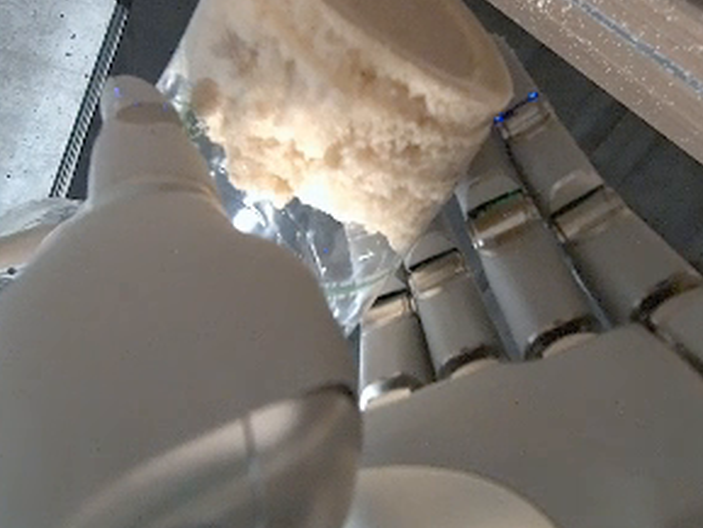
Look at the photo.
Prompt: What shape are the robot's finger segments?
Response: They are long and rounded, roughly like short cylinders.

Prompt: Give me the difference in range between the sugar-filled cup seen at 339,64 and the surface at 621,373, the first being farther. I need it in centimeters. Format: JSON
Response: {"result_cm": 2.9}

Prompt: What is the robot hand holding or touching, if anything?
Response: It is holding a clear container with a pale, crumbly substance inside.

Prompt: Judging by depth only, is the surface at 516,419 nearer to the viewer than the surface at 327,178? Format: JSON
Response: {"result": true}

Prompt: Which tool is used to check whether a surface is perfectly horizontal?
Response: A spirit level

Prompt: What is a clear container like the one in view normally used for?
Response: It is normally used for holding things while letting you see what is inside.

